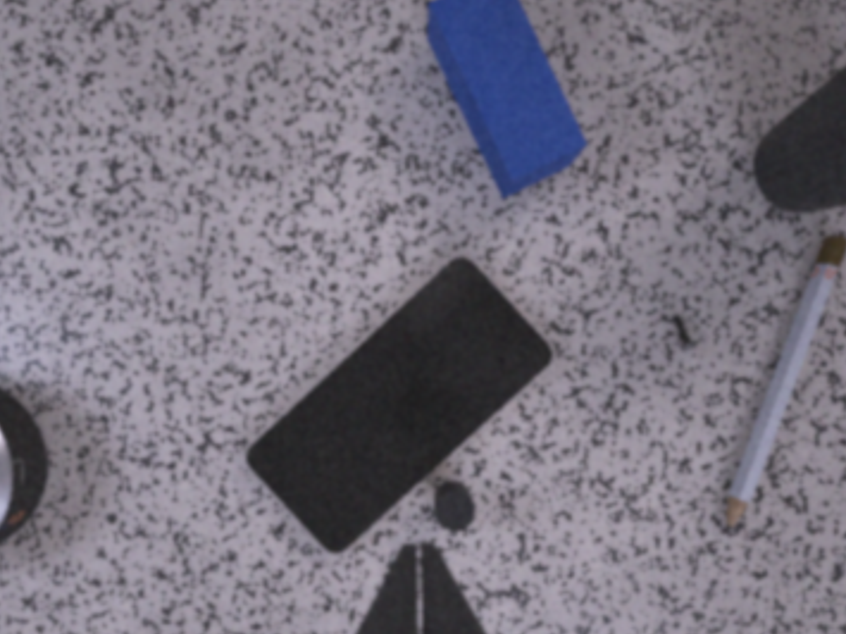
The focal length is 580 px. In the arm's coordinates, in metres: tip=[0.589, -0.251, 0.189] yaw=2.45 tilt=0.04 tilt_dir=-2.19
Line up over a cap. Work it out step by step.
Cap: at (453, 506)
Where the gripper would land: (417, 460)
Offset right in the picture ~ 0.016 m
Offset up in the picture ~ -0.018 m
Picture right, in the arm's axes = (cos(yaw), sin(yaw)) = (cos(2.45), sin(2.45)) = (-0.770, 0.638)
Picture up, in the arm's axes = (-sin(yaw), cos(yaw)) = (-0.638, -0.770)
Move = offset right * picture right + offset up * picture up = 0.016 * (-0.770, 0.638) + (-0.018) * (-0.638, -0.770) = (-0.001, 0.024) m
Goal = tip + move = (0.589, -0.251) + (-0.001, 0.024) = (0.588, -0.227) m
Length of the move = sqrt((-0.001)**2 + 0.024**2) = 0.024 m
Already lined up (within 0.02 m)? 0.024 >= 0.02, so no
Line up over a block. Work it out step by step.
Block: at (504, 82)
Where the gripper would land: (417, 460)
Offset right in the picture ~ 0.041 m
Offset up in the picture ~ 0.167 m
Picture right, in the arm's axes = (cos(yaw), sin(yaw)) = (cos(2.45), sin(2.45)) = (-0.770, 0.638)
Picture up, in the arm's axes = (-sin(yaw), cos(yaw)) = (-0.638, -0.770)
Move = offset right * picture right + offset up * picture up = 0.041 * (-0.770, 0.638) + 0.167 * (-0.638, -0.770) = (-0.138, -0.102) m
Goal = tip + move = (0.589, -0.251) + (-0.138, -0.102) = (0.451, -0.353) m
Length of the move = sqrt((-0.138)**2 + (-0.102)**2) = 0.172 m
Already lined up (within 0.02 m)? 0.172 >= 0.02, so no
